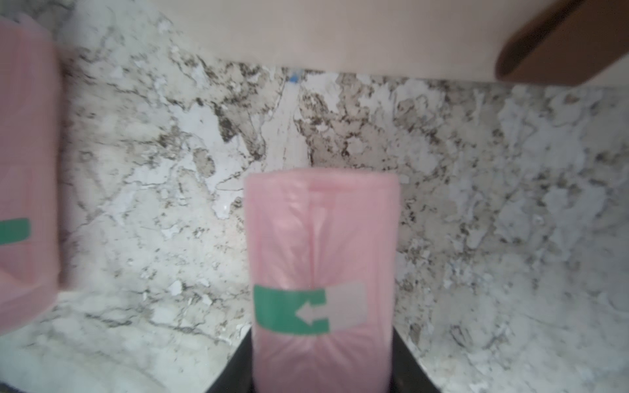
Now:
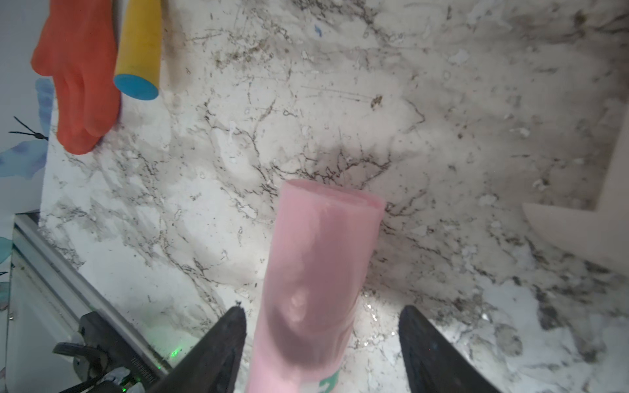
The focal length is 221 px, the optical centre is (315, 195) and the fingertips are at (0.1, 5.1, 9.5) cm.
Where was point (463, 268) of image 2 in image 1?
[159, 102]
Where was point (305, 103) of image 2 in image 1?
out of view
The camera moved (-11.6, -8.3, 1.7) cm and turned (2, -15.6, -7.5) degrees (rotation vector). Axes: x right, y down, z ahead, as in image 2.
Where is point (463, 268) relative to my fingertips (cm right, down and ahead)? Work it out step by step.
Match in image 1: (159, 102)
Lens distortion: small
Without the rotation = (159, 102) rotated by (-2, 15.6, 7.5) degrees = (248, 109)
Disparity in x = 248 - 463 = -215 px
Pixels from centre = 248 - 315 = -67 px
Depth = (focal length * move right - pixels from centre * move ahead) / disparity = (221 * (-11.6) - (-67) * 1.7) / (-215) = (-2563.6 - (-113.9)) / (-215) = -2449.7 / (-215) = 11.4 cm
Right of the camera: about 7.6 cm
Down from the camera: about 3.5 cm
Offset = (right, down, depth) - fingertips = (7.6, 3.5, 11.4) - (0.1, 5.1, 9.5) = (7.5, -1.6, 1.9) cm
Is that point where the fingertips would close? no
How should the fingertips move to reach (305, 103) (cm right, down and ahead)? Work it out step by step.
Match in image 1: out of view, so can't triangulate
Estimated depth: about 14.1 cm
Right of the camera: about -0.7 cm
Down from the camera: about -5.5 cm
Offset = (right, down, depth) - fingertips = (-0.7, -5.5, 14.1) - (0.1, 5.1, 9.5) = (-0.8, -10.6, 4.6) cm
Is that point where the fingertips would close? no
